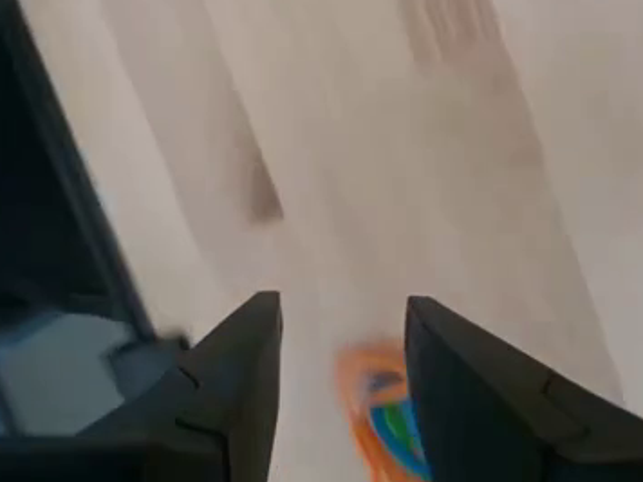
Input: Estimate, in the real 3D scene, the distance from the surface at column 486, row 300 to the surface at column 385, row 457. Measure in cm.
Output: 6.7
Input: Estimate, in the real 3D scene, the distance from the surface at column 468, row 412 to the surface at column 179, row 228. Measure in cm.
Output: 18.9
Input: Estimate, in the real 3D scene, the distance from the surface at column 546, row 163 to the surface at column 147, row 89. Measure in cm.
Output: 15.4
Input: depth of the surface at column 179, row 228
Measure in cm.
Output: 24.8
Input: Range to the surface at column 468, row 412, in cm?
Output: 7.9
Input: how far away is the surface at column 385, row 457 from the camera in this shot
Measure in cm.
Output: 21.3
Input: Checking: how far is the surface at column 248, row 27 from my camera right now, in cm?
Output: 20.6
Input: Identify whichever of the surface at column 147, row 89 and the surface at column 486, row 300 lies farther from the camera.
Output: surface at column 147, row 89
